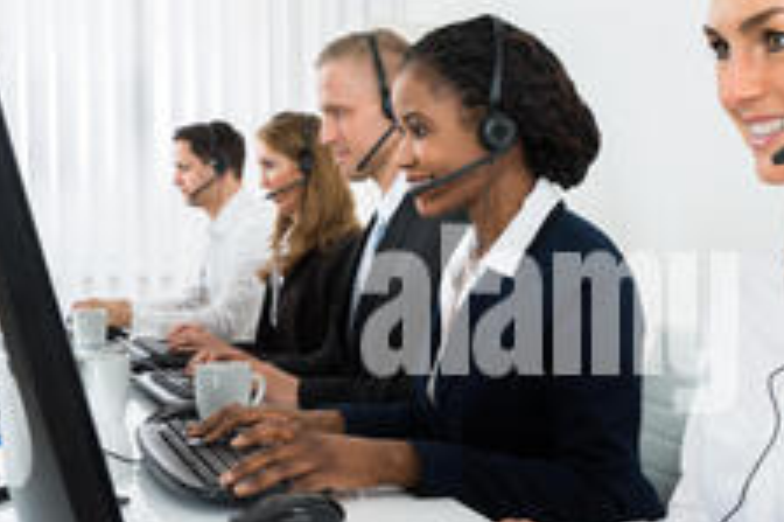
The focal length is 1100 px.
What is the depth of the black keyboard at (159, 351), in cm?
211.4
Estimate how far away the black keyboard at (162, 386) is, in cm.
175.5
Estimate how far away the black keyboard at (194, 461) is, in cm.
122.6
